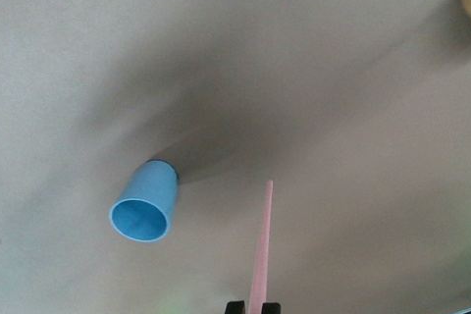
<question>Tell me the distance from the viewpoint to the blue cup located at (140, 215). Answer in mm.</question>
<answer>Estimated at 532 millimeters.</answer>
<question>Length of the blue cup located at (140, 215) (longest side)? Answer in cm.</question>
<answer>Estimated 11.7 centimeters.</answer>
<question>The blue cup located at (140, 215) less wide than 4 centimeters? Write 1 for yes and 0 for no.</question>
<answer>0</answer>
